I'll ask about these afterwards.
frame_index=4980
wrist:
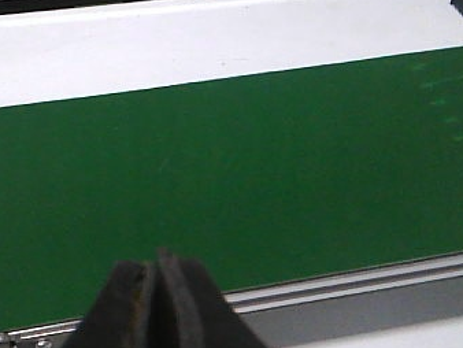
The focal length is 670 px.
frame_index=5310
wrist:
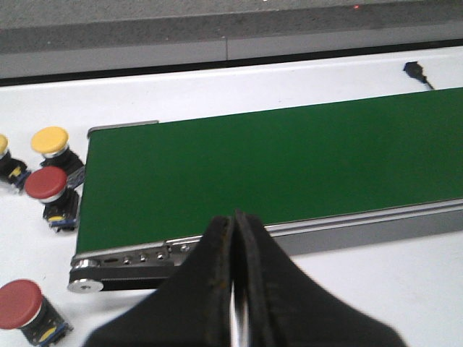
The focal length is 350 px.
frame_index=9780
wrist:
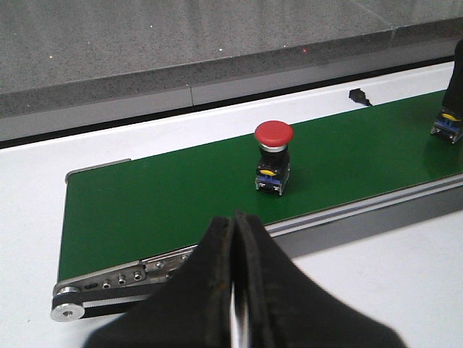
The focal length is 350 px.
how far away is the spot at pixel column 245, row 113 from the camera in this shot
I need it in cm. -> Around 62.7 cm.
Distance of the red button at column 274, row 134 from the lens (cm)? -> Somewhere near 33.4 cm.
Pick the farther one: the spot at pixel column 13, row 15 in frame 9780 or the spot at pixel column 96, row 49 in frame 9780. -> The spot at pixel column 13, row 15 in frame 9780 is farther.
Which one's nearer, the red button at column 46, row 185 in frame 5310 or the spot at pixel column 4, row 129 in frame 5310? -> The closer one is the red button at column 46, row 185 in frame 5310.
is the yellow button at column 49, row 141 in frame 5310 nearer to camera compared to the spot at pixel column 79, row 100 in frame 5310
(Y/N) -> Y
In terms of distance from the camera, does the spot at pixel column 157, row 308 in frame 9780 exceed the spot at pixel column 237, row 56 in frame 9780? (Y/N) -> N
